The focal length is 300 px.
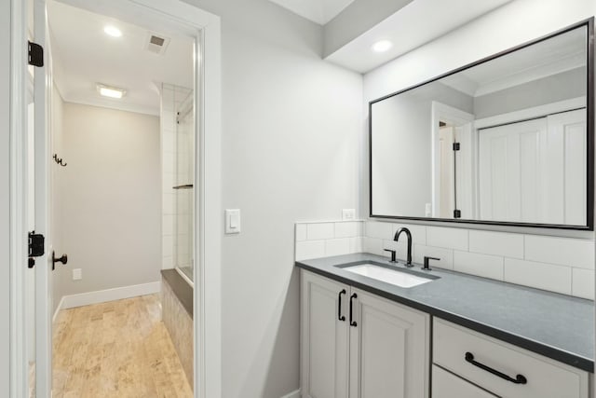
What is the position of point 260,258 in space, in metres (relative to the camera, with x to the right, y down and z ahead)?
(-0.21, 0.32, 1.61)

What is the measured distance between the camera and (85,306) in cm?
339

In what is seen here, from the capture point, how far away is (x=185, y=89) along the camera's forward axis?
3.12 m

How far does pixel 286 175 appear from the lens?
170 cm

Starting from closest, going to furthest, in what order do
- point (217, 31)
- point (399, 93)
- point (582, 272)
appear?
point (582, 272) < point (217, 31) < point (399, 93)

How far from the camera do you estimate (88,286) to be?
344cm

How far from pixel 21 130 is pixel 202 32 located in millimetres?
849

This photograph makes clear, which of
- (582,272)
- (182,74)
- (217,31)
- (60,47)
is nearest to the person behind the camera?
(582,272)

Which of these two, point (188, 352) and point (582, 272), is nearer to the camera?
point (582, 272)

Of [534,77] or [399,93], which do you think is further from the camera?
[399,93]

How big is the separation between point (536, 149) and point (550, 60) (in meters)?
0.37

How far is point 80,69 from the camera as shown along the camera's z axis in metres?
2.65

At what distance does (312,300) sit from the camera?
1655 mm

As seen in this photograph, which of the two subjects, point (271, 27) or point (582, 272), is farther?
point (271, 27)

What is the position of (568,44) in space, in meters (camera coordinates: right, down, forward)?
(1.07, -0.61, 1.17)

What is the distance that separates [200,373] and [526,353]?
4.34 feet

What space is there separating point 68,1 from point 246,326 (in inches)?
64.5

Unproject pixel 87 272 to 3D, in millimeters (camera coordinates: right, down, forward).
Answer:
(-2440, 851, 3428)

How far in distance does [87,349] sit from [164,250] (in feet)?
3.23

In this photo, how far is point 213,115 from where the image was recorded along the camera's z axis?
144 centimetres

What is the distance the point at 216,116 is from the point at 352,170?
0.97 metres

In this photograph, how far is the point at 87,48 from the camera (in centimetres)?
229

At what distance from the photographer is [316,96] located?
1.83 meters
